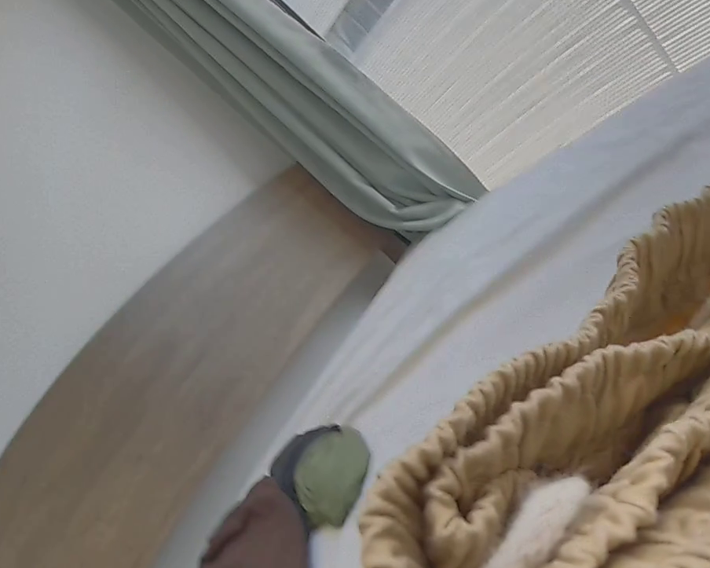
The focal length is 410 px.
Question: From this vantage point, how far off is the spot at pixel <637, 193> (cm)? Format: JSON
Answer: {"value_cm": 36.3}

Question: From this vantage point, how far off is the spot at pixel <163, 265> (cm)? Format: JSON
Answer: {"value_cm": 107.6}

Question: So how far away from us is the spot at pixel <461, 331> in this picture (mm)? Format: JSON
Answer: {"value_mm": 473}

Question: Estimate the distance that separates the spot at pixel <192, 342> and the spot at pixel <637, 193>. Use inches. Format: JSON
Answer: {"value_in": 37.8}

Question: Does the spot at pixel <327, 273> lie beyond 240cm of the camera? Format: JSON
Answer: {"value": false}

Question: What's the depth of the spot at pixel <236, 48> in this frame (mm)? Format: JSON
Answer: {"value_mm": 1216}

